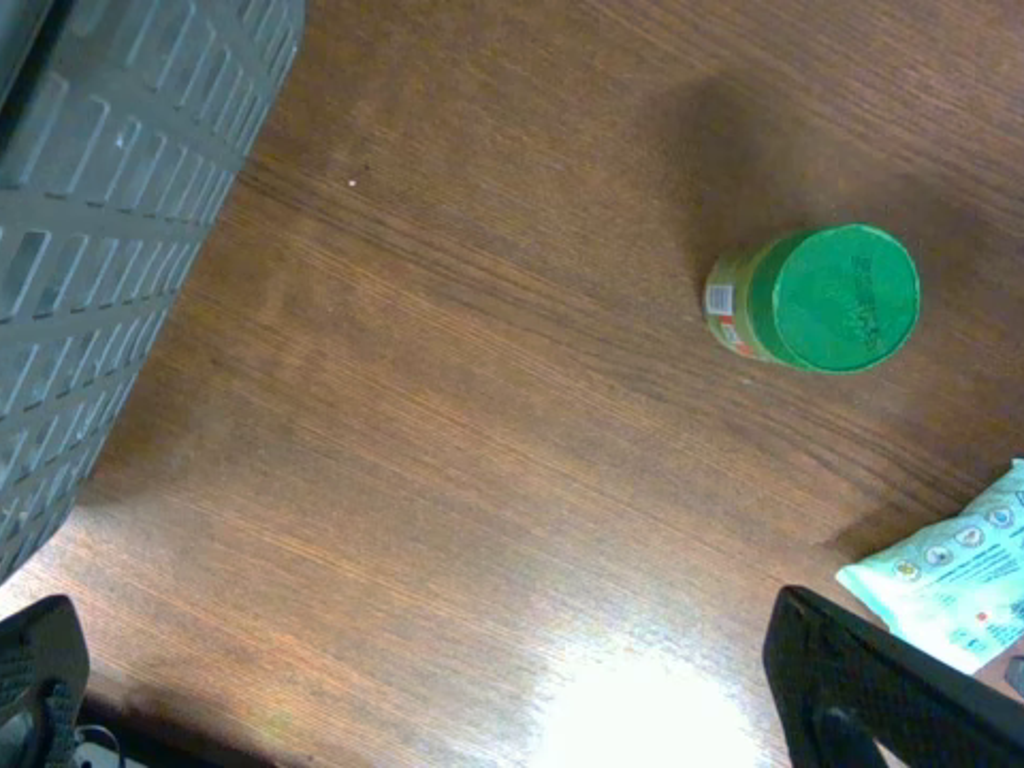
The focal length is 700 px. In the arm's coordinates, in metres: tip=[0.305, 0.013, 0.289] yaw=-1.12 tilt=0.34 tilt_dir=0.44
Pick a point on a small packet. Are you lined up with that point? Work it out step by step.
Small packet: at (963, 585)
Where the gripper would land: (429, 386)
Offset right in the picture ≈ 0.301 m
Offset up in the picture ≈ -0.107 m
Picture right, in the arm's axes = (cos(yaw), sin(yaw)) = (cos(-1.12), sin(-1.12)) = (0.436, -0.900)
Picture up, in the arm's axes = (-sin(yaw), cos(yaw)) = (0.900, 0.436)
Move = offset right · picture right + offset up · picture up = 0.301 · (0.436, -0.900) + (-0.107) · (0.900, 0.436) = (0.035, -0.318) m
Target = tip + move = (0.305, 0.013) + (0.035, -0.318) = (0.340, -0.305) m
Length of the move = √(0.035² + (-0.318)²) = 0.320 m
Lined up (within 0.02 m)? 0.320 ≥ 0.02, so no
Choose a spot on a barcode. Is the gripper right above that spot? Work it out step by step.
Barcode: at (720, 291)
Where the gripper would land: (429, 386)
Offset right in the picture ≈ 0.151 m
Offset up in the picture ≈ 0.055 m
Picture right, in the arm's axes = (cos(yaw), sin(yaw)) = (cos(-1.12), sin(-1.12)) = (0.436, -0.900)
Picture up, in the arm's axes = (-sin(yaw), cos(yaw)) = (0.900, 0.436)
Move = offset right · picture right + offset up · picture up = 0.151 · (0.436, -0.900) + 0.055 · (0.900, 0.436) = (0.115, -0.112) m
Target = tip + move = (0.305, 0.013) + (0.115, -0.112) = (0.420, -0.099) m
Length of the move = √(0.115² + (-0.112)²) = 0.161 m
Lined up (within 0.02 m)? 0.161 ≥ 0.02, so no
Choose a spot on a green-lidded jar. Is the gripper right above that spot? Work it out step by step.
Green-lidded jar: at (816, 299)
Where the gripper would land: (429, 386)
Offset right in the picture ≈ 0.170 m
Offset up in the picture ≈ 0.050 m
Picture right, in the arm's axes = (cos(yaw), sin(yaw)) = (cos(-1.12), sin(-1.12)) = (0.436, -0.900)
Picture up, in the arm's axes = (-sin(yaw), cos(yaw)) = (0.900, 0.436)
Move = offset right · picture right + offset up · picture up = 0.170 · (0.436, -0.900) + 0.050 · (0.900, 0.436) = (0.119, -0.131) m
Target = tip + move = (0.305, 0.013) + (0.119, -0.131) = (0.424, -0.118) m
Length of the move = √(0.119² + (-0.131)²) = 0.177 m
Lined up (within 0.02 m)? 0.177 ≥ 0.02, so no
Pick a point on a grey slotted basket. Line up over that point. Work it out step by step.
Grey slotted basket: at (13, 276)
Where the gripper would land: (429, 386)
Offset right in the picture ≈ -0.110 m
Offset up in the picture ≈ 0.052 m
Picture right, in the arm's axes = (cos(yaw), sin(yaw)) = (cos(-1.12), sin(-1.12)) = (0.436, -0.900)
Picture up, in the arm's axes = (-sin(yaw), cos(yaw)) = (0.900, 0.436)
Move = offset right · picture right + offset up · picture up = -0.110 · (0.436, -0.900) + 0.052 · (0.900, 0.436) = (-0.001, 0.122) m
Target = tip + move = (0.305, 0.013) + (-0.001, 0.122) = (0.304, 0.135) m
Length of the move = √((-0.001)² + 0.122²) = 0.122 m
Lined up before the move (within 0.02 m)? 0.122 ≥ 0.02, so no
